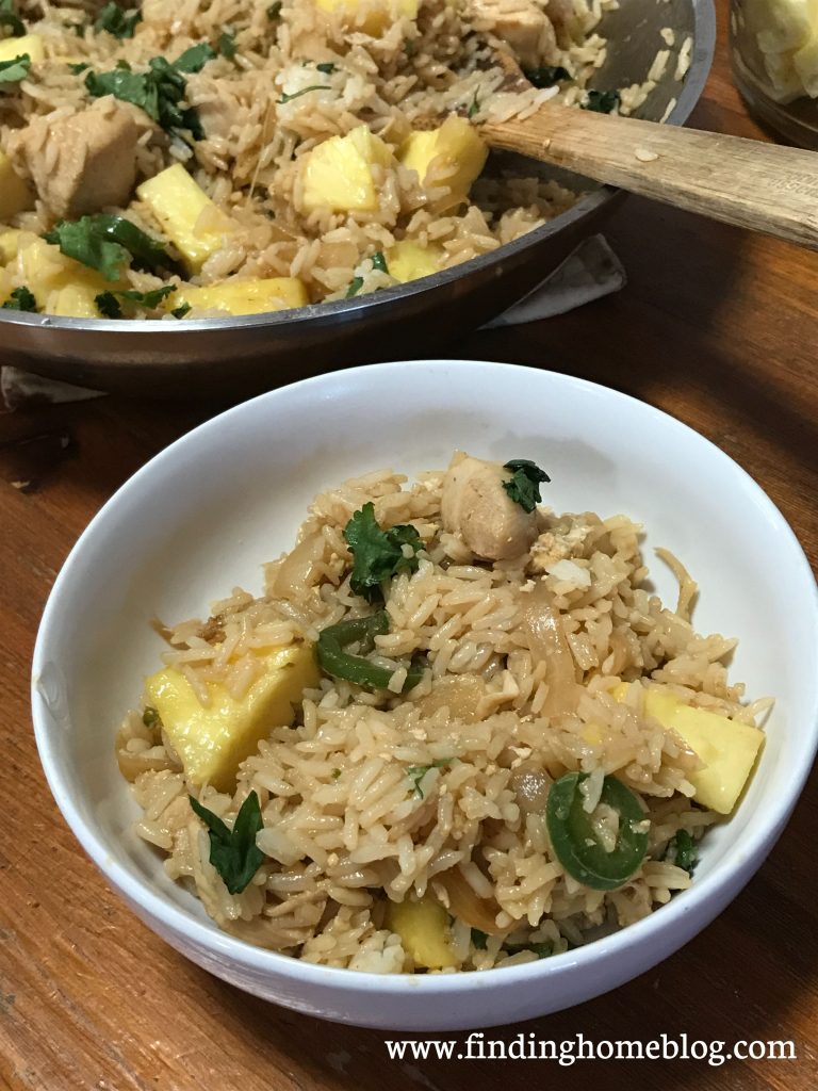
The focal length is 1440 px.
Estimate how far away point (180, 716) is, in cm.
28.2
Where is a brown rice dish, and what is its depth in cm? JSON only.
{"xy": [443, 731], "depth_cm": 27.2}
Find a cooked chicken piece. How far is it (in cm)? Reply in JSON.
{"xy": [81, 157], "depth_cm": 37.2}
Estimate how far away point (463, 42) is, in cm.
42.0
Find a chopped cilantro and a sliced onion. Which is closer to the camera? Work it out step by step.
Chopped cilantro: pixel (157, 88), depth ≈ 40.6 cm
Sliced onion: pixel (551, 651), depth ≈ 28.2 cm
Compare the depths: 28.2 < 40.6
Closer: sliced onion
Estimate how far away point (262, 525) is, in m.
0.330
